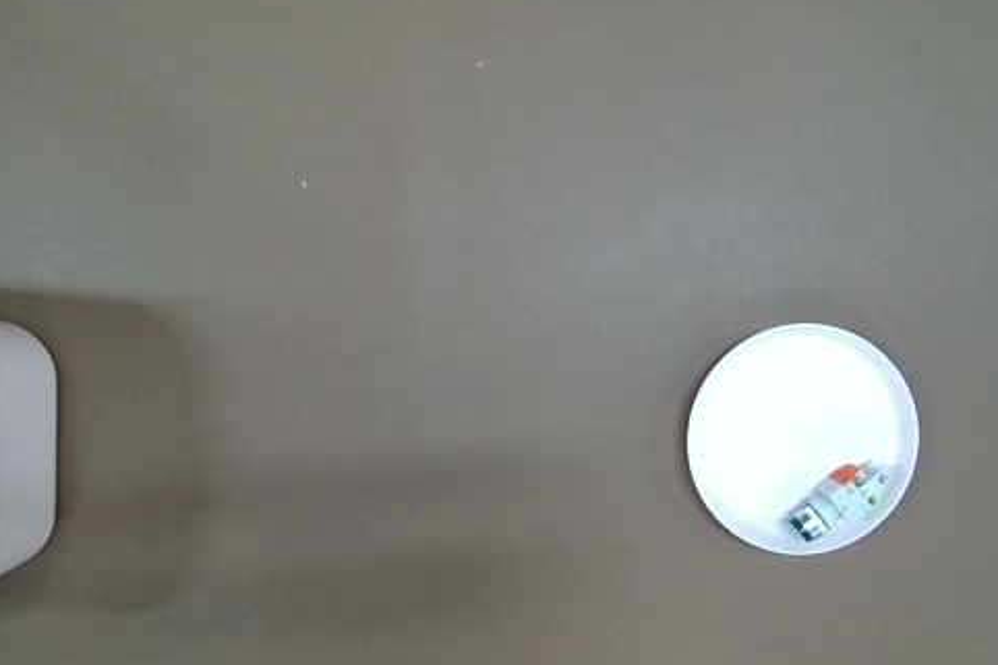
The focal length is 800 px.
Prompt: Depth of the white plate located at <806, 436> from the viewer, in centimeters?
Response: About 64.6 centimeters from the camera.

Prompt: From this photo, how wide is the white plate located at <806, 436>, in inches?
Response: It measures about 7.3 inches.

